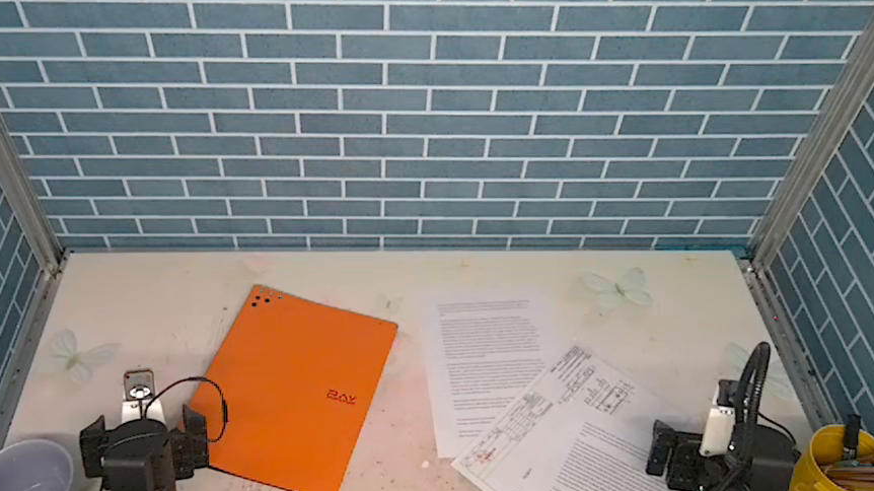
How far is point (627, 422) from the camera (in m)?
1.04
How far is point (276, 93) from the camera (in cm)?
105.3
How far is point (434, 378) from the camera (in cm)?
108.5
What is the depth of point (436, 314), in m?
1.17
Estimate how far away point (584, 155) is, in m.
1.13
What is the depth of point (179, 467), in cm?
87.4
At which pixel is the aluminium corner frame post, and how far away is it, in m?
(867, 83), 1.017 m
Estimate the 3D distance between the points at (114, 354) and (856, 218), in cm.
108.4
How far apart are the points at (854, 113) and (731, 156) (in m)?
0.16
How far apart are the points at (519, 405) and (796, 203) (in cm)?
57.6
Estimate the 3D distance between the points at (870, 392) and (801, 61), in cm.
46.1
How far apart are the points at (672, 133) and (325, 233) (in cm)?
56.2
